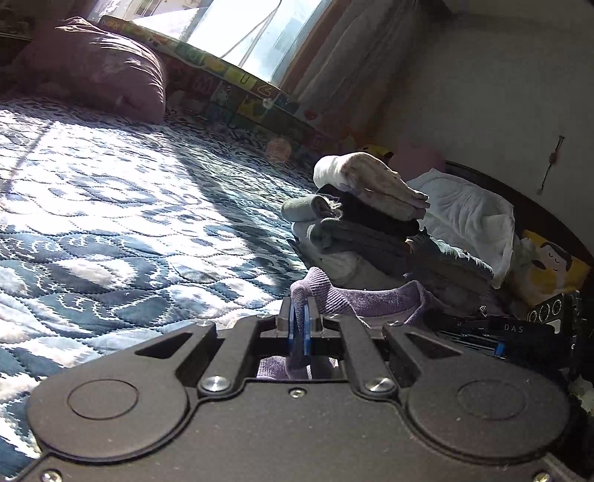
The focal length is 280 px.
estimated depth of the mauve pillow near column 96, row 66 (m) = 0.61
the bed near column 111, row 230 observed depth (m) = 0.26
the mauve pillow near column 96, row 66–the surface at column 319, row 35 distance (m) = 1.37
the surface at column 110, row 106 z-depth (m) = 0.73
